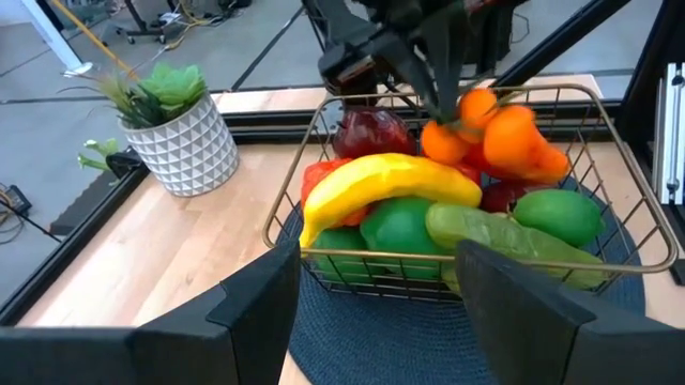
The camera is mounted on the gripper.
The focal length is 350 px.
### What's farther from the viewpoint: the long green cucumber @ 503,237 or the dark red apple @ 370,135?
Probably the dark red apple.

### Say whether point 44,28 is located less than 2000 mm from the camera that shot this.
no

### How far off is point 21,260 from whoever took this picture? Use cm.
It's roughly 177.7 cm from the lens.

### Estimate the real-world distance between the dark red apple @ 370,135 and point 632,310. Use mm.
It's about 283 mm.

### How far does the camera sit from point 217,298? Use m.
The camera is 0.066 m from point 217,298.

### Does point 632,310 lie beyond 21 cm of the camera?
yes

